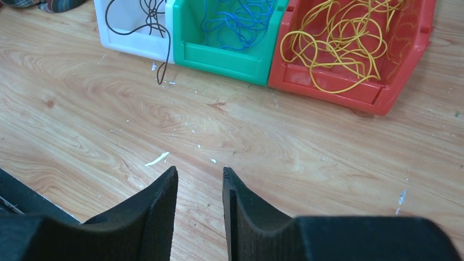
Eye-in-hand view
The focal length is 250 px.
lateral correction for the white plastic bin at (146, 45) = left: 7.9 cm
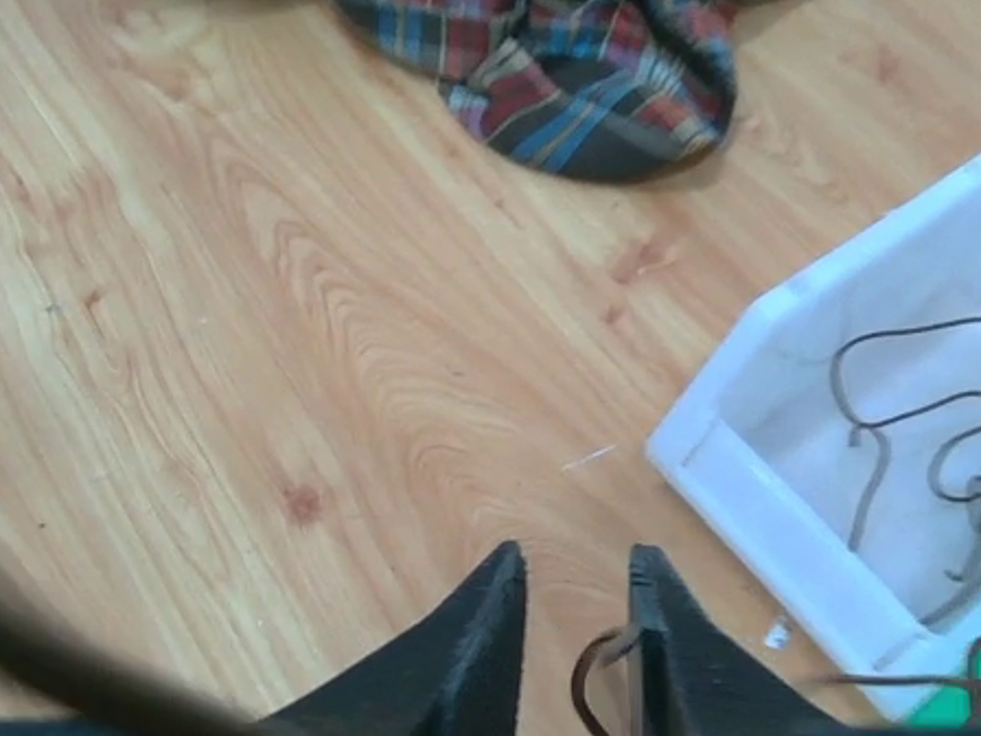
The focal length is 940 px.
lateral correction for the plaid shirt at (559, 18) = left: 2.2 cm
